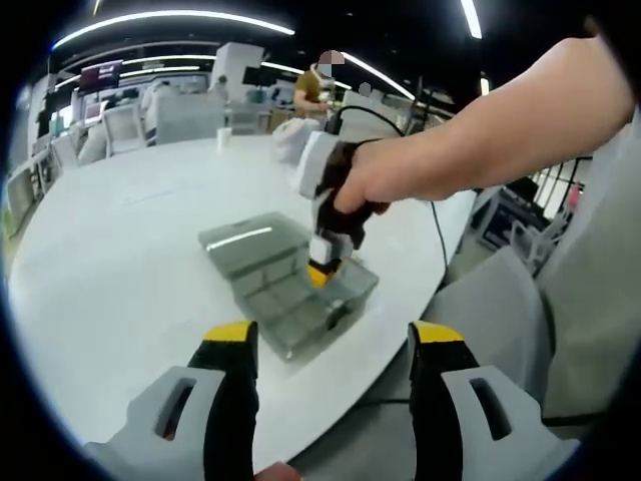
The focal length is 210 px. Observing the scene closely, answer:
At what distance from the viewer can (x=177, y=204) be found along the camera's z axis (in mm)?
389

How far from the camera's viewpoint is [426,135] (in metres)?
0.142

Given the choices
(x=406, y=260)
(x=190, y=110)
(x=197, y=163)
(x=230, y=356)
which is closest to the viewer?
(x=230, y=356)

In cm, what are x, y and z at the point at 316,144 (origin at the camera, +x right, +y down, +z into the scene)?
(-1.1, -7.9, 18.0)

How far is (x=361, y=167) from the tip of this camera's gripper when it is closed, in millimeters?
117

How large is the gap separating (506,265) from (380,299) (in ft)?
0.672

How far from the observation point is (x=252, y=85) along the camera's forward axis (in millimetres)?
2971

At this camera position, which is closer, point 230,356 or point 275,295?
point 230,356

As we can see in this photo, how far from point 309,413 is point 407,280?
28.1 cm

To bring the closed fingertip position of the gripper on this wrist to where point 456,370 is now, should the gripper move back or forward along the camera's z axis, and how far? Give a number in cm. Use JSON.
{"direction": "back", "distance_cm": 6.7}

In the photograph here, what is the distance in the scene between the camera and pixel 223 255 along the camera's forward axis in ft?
0.910

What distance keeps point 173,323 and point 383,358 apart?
0.265 meters

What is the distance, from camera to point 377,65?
3.749 m

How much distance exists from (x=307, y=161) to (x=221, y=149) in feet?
2.604

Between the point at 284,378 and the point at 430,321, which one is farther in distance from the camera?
the point at 430,321

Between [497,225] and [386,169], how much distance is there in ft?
10.916

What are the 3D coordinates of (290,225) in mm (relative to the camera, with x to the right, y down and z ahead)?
(-68, -13, 377)

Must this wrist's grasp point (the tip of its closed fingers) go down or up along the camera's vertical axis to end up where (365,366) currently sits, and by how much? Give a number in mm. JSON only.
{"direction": "down", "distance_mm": 108}

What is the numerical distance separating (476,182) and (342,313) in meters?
0.195

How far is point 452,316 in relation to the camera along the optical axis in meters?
0.264

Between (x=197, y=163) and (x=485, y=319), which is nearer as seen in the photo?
(x=485, y=319)

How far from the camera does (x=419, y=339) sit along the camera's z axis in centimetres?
8.3

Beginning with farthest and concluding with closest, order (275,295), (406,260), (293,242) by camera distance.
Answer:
1. (406,260)
2. (293,242)
3. (275,295)

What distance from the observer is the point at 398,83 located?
405.2cm

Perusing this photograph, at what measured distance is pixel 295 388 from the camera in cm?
17.8

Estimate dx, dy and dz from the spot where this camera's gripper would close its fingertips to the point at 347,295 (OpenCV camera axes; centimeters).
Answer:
(2.9, 4.2, 18.3)

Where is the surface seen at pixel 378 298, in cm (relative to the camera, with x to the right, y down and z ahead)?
(7.6, 10.1, 31.6)
